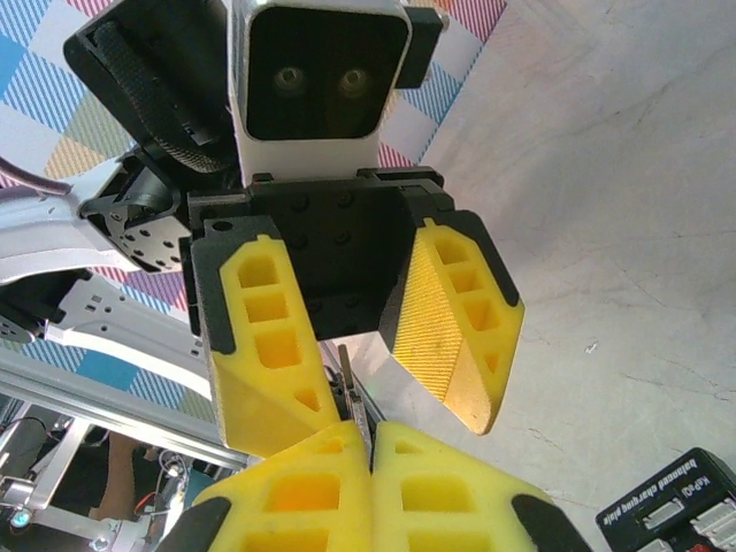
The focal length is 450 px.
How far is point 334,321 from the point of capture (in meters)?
0.182

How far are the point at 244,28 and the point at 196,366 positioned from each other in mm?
398

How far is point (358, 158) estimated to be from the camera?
0.165 meters

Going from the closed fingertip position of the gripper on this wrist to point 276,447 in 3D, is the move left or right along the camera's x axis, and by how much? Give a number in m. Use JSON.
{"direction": "left", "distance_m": 0.022}

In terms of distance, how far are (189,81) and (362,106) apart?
0.271 ft

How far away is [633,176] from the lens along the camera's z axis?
351 millimetres

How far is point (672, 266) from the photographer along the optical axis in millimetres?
287

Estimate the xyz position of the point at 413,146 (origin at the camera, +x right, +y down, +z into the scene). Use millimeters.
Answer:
(95, -245, 843)

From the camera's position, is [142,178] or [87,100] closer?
[142,178]

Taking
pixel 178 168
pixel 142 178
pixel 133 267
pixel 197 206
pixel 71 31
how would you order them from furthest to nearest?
pixel 71 31 → pixel 133 267 → pixel 142 178 → pixel 178 168 → pixel 197 206

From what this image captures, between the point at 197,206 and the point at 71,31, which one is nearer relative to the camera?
the point at 197,206

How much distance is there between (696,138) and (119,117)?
0.367m

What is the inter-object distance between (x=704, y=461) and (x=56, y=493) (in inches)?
48.02

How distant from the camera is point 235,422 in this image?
111mm

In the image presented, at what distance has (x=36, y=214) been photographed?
0.955 feet

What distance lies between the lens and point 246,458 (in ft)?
2.773

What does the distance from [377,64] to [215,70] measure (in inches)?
3.37

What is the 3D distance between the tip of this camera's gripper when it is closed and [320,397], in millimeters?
19

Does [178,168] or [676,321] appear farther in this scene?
[676,321]

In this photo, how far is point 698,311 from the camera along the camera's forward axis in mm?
260

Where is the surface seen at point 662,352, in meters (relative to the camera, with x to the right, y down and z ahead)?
(0.179, 0.045, 0.267)

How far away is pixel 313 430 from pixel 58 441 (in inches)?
38.94

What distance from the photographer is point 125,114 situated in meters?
0.204

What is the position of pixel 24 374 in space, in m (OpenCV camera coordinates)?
(-0.537, 0.154, 0.711)

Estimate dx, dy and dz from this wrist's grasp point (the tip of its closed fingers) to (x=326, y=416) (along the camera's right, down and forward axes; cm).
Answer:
(-1.0, -0.3, 1.2)

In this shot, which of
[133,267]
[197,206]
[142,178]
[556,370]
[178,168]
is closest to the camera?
[197,206]

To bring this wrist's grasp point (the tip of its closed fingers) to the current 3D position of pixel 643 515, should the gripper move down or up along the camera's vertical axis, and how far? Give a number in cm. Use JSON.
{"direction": "down", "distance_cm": 8.2}
